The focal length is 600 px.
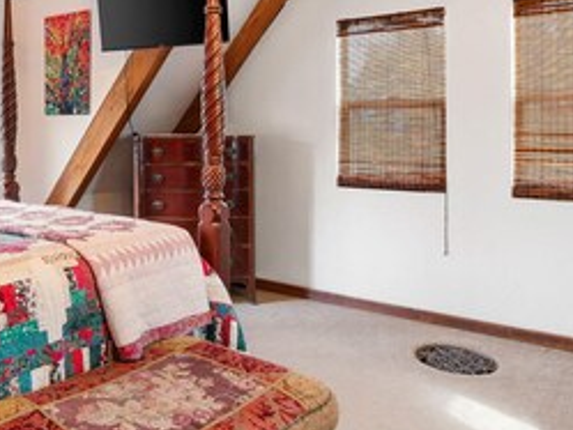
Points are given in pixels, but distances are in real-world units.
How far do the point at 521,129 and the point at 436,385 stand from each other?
5.18 feet

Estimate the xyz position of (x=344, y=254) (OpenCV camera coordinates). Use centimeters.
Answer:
(34, 25, 445)

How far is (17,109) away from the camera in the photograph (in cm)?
436

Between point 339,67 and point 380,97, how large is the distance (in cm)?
37

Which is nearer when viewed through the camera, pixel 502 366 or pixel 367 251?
pixel 502 366

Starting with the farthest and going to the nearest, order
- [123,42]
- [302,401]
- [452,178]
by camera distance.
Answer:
[452,178], [123,42], [302,401]

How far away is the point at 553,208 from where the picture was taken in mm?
3826

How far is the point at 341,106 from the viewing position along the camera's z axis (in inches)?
172

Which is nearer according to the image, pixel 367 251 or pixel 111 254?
pixel 111 254

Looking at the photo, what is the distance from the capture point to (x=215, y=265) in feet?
10.2

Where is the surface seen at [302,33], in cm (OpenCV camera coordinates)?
(8, -133, 437)

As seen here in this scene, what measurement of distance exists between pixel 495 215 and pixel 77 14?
3100 mm

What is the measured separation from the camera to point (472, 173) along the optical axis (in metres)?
3.99

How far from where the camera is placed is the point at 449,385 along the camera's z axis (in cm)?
328

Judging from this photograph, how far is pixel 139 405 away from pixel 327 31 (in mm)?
3238

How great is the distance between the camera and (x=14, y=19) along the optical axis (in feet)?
14.5

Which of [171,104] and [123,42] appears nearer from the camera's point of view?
[123,42]

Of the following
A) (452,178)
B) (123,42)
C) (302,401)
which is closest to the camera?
(302,401)

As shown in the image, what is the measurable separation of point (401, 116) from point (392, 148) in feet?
0.73

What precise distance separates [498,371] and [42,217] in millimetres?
2444

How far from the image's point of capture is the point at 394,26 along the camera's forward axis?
4.10m

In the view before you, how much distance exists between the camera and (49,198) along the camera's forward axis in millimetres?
4510

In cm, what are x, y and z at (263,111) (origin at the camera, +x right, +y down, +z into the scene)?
(-21, -80, 461)
